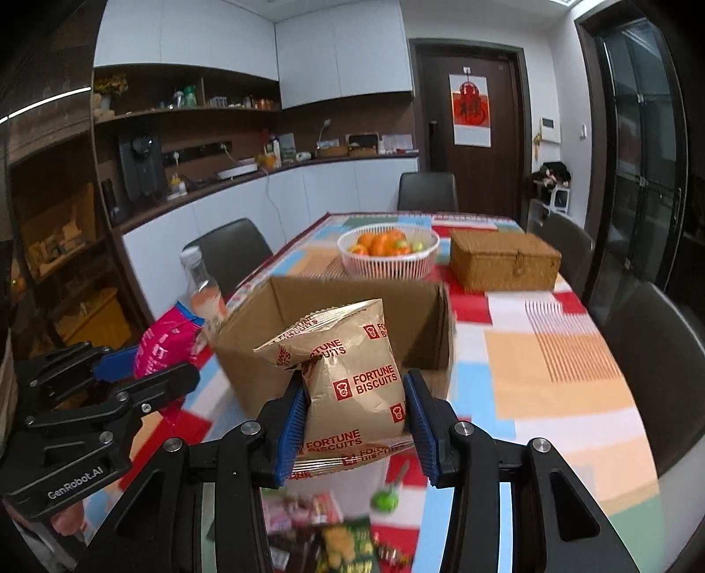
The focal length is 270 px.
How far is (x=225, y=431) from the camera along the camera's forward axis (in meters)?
0.318

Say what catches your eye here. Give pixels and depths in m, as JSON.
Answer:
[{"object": "pink packet", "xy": [165, 342], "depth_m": 0.122}, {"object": "woven lidded box", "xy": [505, 260], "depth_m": 0.511}, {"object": "green lollipop", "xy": [386, 500], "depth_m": 0.216}, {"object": "patchwork-clothed table", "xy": [551, 366], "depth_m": 0.351}]

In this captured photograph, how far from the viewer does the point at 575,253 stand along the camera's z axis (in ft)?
1.905

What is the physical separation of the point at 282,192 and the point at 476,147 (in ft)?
5.527

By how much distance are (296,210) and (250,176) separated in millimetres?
590

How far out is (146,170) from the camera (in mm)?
975

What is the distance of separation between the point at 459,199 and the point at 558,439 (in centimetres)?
237.5

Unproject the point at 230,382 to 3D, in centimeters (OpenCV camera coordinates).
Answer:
(-14.2, 8.9, 27.3)

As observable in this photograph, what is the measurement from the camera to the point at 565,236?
65.4cm

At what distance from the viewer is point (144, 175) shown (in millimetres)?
971

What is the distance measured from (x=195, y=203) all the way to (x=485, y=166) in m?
2.238

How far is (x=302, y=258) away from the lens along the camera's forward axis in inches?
31.42

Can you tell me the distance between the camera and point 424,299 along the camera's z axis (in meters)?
0.318

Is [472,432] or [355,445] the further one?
[355,445]

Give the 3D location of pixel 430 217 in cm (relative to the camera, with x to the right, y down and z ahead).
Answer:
(31.6, -36.9, 108.8)

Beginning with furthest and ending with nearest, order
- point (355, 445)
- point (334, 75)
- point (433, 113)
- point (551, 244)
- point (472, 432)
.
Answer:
1. point (433, 113)
2. point (334, 75)
3. point (551, 244)
4. point (355, 445)
5. point (472, 432)

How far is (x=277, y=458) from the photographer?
67 mm

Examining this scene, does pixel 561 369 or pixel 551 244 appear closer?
pixel 561 369
